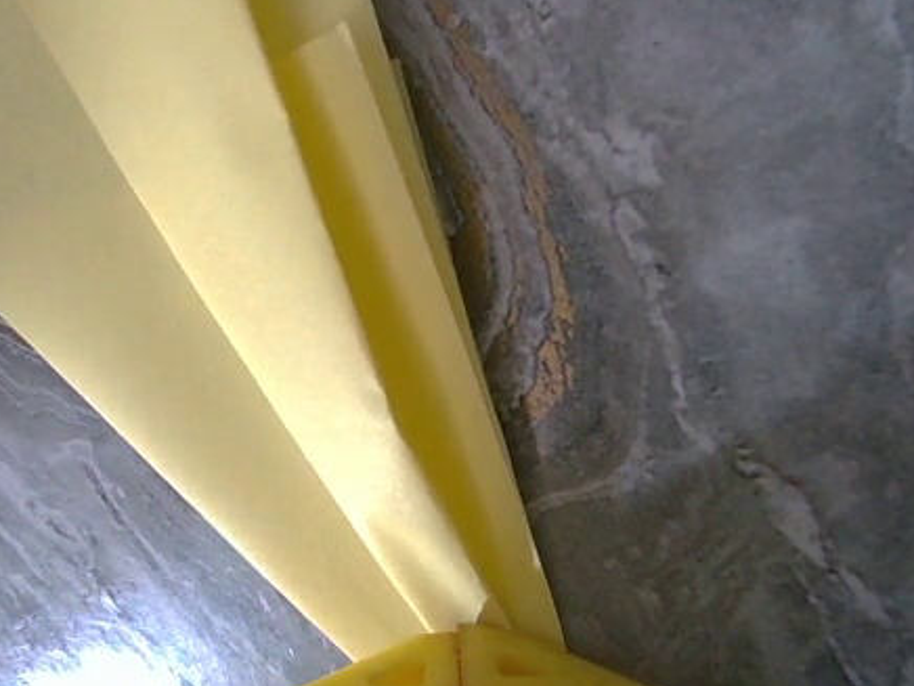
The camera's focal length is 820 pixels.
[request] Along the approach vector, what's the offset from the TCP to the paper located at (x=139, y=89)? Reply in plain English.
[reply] For the fingertips to be even with the paper, the arm must advance 2.9 cm.
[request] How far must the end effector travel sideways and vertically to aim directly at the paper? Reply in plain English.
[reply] Centering the claw on the paper means moving it 3.7 cm left and 6.0 cm up.
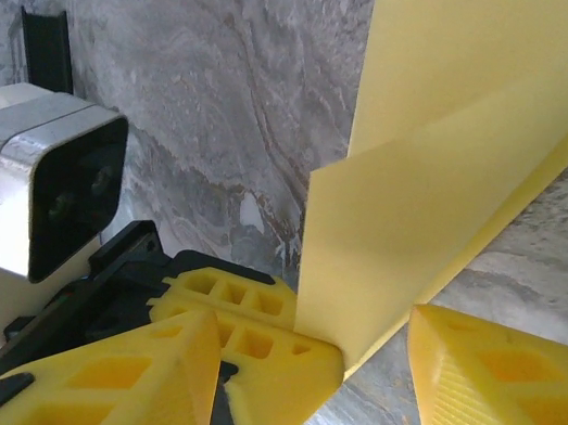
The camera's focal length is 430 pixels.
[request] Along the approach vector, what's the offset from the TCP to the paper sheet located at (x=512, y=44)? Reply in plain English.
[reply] For the fingertips to be even with the paper sheet, the arm must advance 3.1 cm.
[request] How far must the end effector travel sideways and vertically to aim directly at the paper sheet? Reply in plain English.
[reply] Centering the claw on the paper sheet means moving it 4.6 cm right and 5.6 cm up.
